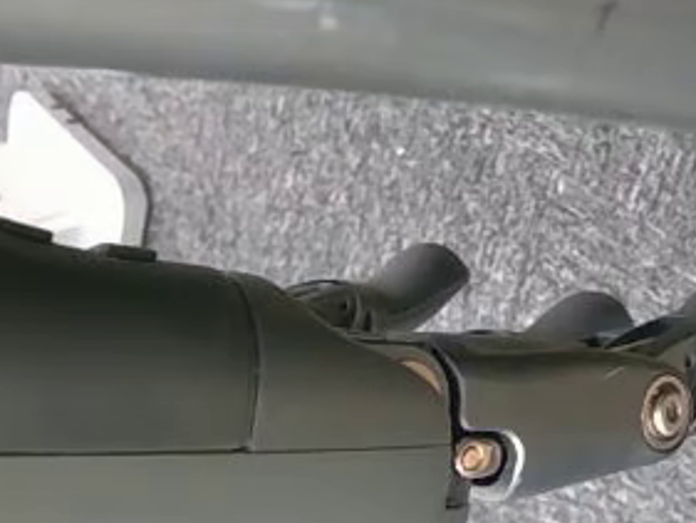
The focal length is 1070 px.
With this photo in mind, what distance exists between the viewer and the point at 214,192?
118.6 centimetres

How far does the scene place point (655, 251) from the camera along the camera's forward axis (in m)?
0.761

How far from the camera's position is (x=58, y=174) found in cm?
137.9

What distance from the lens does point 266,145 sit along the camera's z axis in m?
1.098

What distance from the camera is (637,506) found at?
82.1cm

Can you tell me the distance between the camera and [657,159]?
0.743m

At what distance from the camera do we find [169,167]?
1245 millimetres

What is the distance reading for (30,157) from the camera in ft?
4.682

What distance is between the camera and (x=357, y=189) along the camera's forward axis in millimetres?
1005
